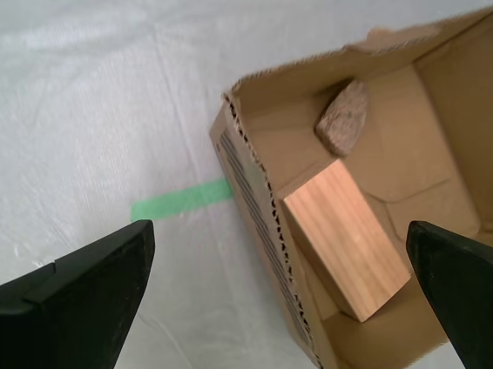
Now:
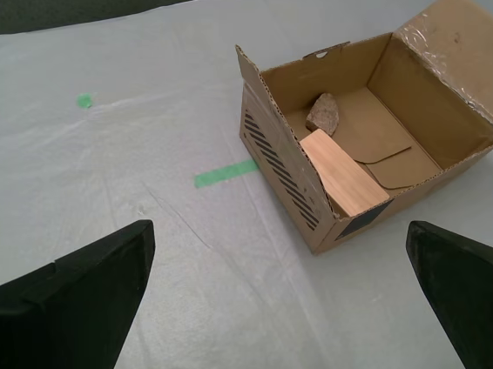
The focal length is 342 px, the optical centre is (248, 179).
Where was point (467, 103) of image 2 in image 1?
out of view
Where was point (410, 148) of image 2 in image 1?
[448, 181]
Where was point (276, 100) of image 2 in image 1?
[278, 94]
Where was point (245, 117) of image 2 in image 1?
[222, 133]
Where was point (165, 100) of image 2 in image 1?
[86, 48]
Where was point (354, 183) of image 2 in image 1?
[369, 257]
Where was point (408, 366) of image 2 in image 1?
out of view
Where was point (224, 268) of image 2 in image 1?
[167, 355]
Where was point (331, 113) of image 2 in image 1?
[356, 118]
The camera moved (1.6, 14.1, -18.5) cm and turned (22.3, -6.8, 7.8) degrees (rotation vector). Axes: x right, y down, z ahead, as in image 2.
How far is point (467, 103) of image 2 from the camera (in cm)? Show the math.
Same point in image 1: out of view, so can't triangulate
Estimated depth ~ 39.3 cm
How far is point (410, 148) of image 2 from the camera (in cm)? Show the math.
Same point in image 1: (448, 181)
Lens distortion: small
With the camera's turn undone = (448, 181) rotated by (-22.3, 6.8, -7.8) degrees = (532, 292)
Parallax in y = 292 - 148 = 144 px
Pixels from centre = 292 - 179 = 113 px
Depth = (focal length * move down - pixels from centre * move ahead) / parallax = (342 * 14.1 - 113 * (-18.5)) / 144 = (4822.2 - (-2090.5)) / 144 = 6912.7 / 144 = 48.0 cm
